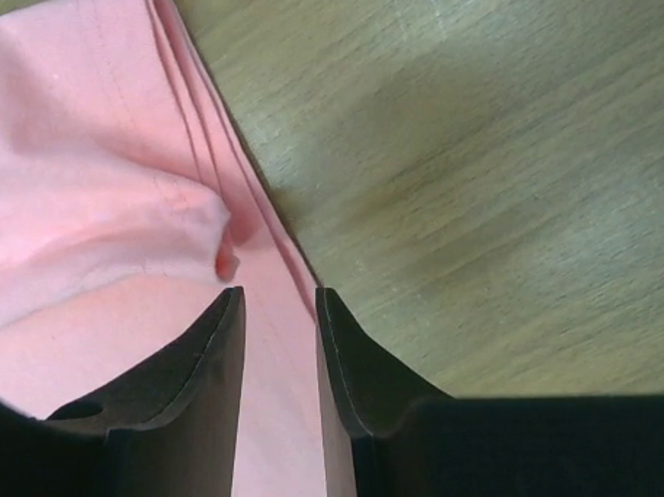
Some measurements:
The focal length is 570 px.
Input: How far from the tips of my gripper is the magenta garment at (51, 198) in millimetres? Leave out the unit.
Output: 129
